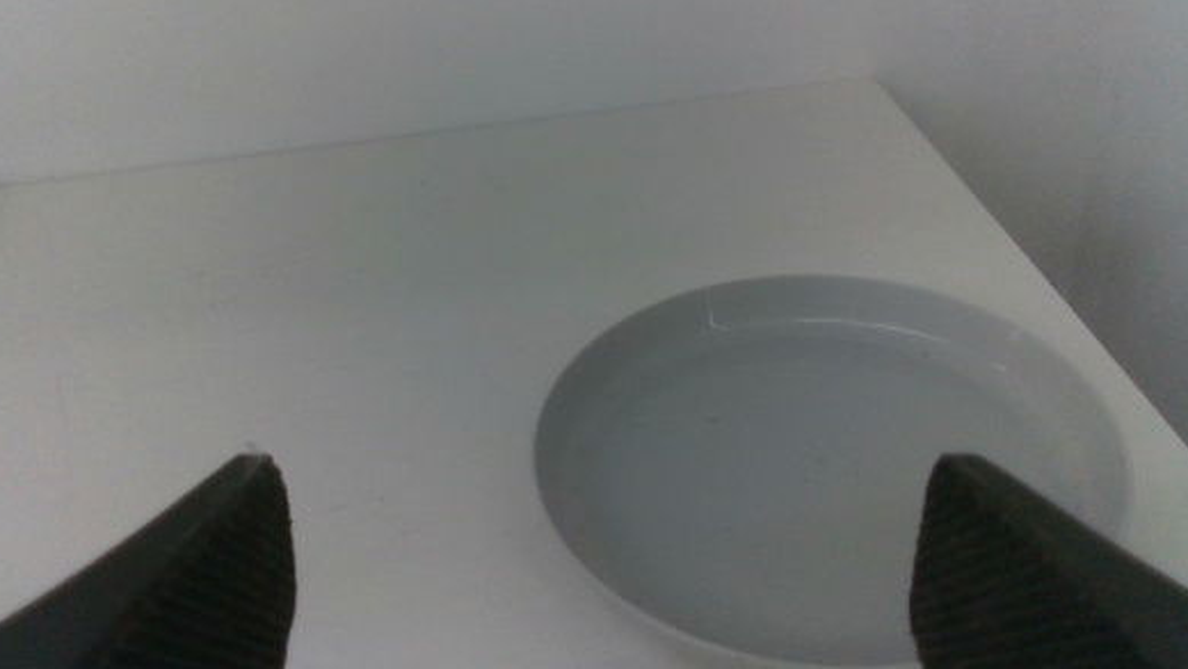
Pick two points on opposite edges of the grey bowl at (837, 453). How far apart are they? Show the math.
True size ≈ 18.8 cm
Edge pixels: (535, 471), (1129, 471)
Size in the image = 1129 - 535 = 594 px
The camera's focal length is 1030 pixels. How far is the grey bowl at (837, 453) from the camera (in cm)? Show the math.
Distance = focal length * true size / size in the image = 1030 * 18.8 / 594 = 32.6 cm
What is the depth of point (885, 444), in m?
0.36
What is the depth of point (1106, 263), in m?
0.64
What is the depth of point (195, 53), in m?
0.60
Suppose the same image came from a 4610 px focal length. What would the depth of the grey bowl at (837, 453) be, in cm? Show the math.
Distance = focal length * true size / size in the image = 4610 * 18.8 / 594 = 145.9 cm
